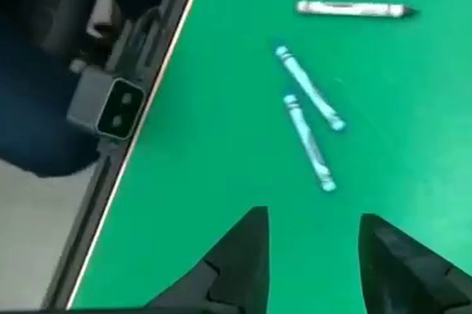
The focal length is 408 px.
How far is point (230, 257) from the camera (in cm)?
7.6
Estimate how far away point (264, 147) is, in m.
0.32
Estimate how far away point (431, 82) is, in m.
0.30
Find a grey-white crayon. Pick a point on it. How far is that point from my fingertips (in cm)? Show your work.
Where the fingertips would meet: pixel (316, 232), depth: about 10.9 cm
Grey-white crayon: pixel (354, 10), depth: about 30.9 cm
Ahead = object depth - fingertip depth = 30.9 - 10.9 = 20.0 cm
Right of the fingertips: about 4.9 cm
Down from the fingertips: about -13.4 cm
Distance = sqrt(ahead^2 + right^2 + down^2) = sqrt(20.0^2 + 4.9^2 + (-13.4)^2) = 24.6 cm
